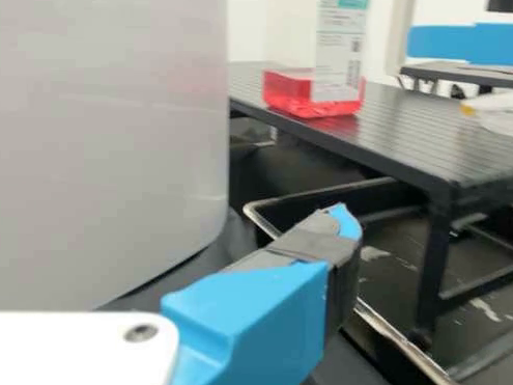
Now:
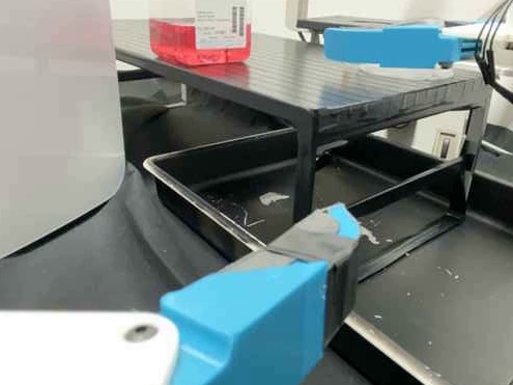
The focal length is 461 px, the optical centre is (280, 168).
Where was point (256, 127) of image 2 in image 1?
[346, 171]
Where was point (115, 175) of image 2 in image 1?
[216, 219]
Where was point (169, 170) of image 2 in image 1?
[270, 218]
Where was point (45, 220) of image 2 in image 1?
[153, 263]
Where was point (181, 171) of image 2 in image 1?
[281, 220]
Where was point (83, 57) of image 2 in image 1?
[201, 107]
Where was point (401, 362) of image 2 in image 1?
out of view
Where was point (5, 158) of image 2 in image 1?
[126, 203]
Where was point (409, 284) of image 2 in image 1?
out of view
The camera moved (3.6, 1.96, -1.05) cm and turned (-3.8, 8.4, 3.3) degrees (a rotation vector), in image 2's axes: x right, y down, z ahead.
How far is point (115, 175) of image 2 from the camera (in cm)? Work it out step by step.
In image 1: (216, 219)
Lens distortion: small
Without the rotation = (216, 219) rotated by (3.8, -8.4, -3.3) degrees = (148, 195)
Disparity in x = 148 - 115 = 33 px
Pixels from centre = 148 - 280 = -132 px
Depth = (focal length · move right - pixels from centre · move ahead) / disparity = (461 · 3.6 - (-132) · (-1.05)) / 33 = (1659.6 - 138.6) / 33 = 1521 / 33 = 46.1 cm
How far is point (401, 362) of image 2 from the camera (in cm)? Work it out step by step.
In image 1: out of view, so can't triangulate
Depth ≈ 24.4 cm
